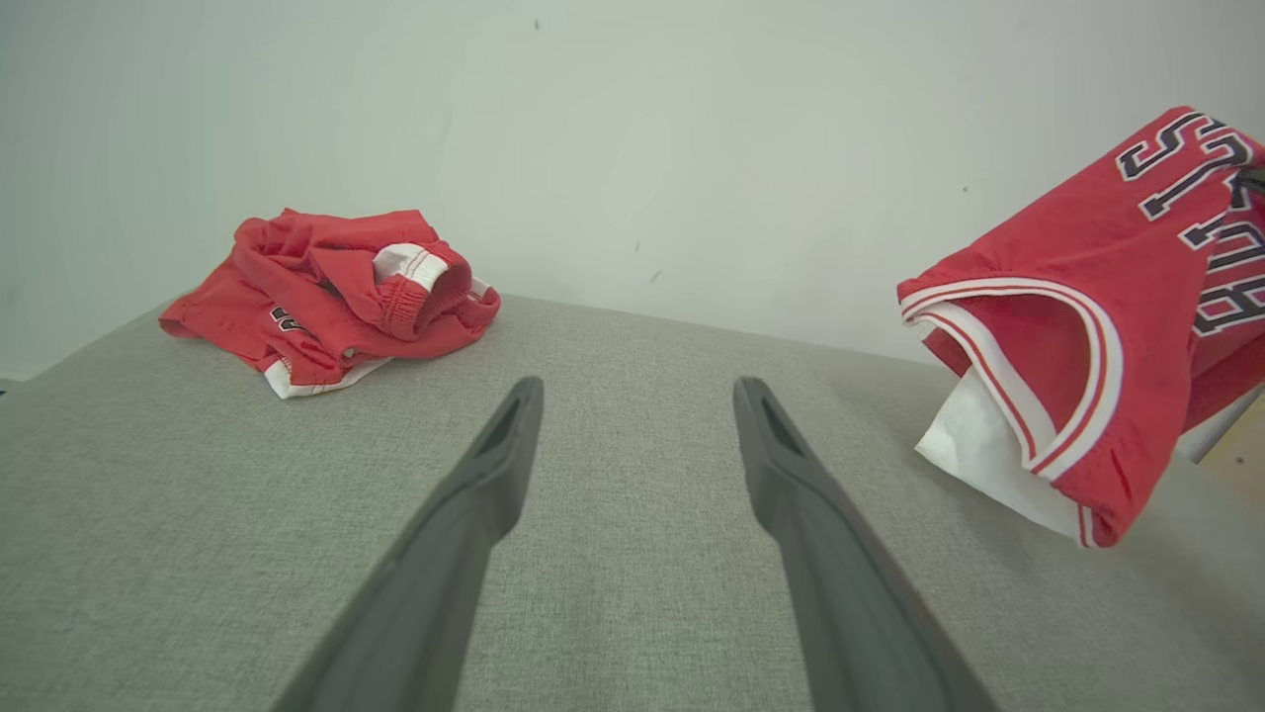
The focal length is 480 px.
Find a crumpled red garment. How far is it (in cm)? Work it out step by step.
Position in the image: (331, 298)
Opposite edges: (305, 213), (349, 386)
Apparent size = √((349 − 305)² + (386 − 213)²) = 179 px
True size ≈ 11.4 cm
Distance from the camera = focal length × true size ÷ apparent size = 480 × 11.4 ÷ 179 = 30.6 cm
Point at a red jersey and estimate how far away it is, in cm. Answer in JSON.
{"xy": [1048, 237], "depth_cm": 28.7}
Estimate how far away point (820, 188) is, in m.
0.575
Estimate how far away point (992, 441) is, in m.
0.299
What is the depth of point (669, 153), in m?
0.538
